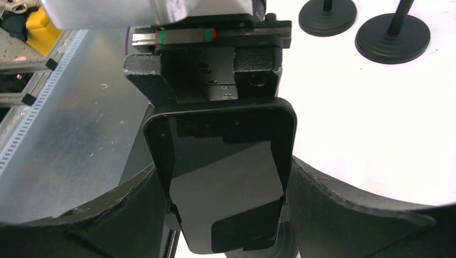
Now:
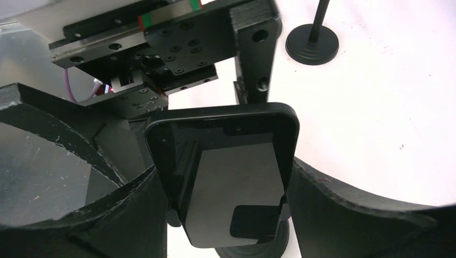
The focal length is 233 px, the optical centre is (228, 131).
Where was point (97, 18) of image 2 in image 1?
moved
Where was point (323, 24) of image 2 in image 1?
[412, 14]
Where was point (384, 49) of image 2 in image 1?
out of view
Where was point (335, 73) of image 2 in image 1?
[415, 76]
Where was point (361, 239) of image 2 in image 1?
on the gripper
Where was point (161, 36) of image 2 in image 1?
moved
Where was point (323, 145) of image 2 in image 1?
[377, 160]
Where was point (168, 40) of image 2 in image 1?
moved
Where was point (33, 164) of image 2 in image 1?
[95, 126]
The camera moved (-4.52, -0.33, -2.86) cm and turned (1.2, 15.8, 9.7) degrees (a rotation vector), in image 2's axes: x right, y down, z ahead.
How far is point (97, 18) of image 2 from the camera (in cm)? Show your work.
Same point in image 1: it moved, so can't triangulate
Depth by eye ≈ 10.3 cm
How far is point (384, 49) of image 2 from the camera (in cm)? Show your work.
Same point in image 1: out of view, so can't triangulate
Depth by eye ≈ 49.2 cm
